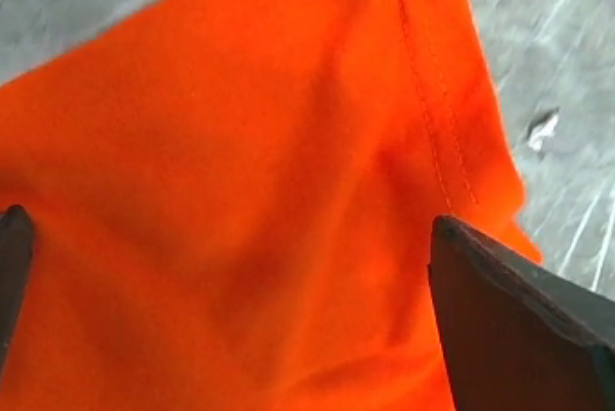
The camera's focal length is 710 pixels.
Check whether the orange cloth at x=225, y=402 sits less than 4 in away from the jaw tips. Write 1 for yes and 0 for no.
1
